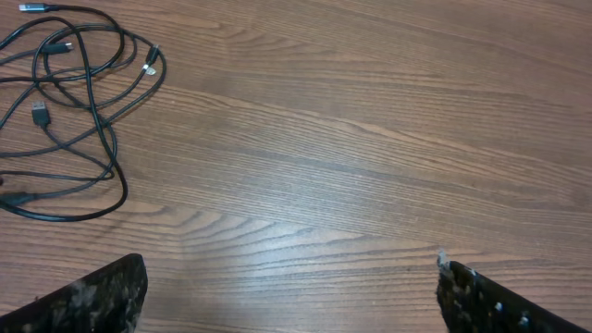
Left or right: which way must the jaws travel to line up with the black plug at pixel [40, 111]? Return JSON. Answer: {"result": "left"}
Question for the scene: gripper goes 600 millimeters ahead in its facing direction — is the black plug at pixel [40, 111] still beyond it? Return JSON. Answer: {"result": false}
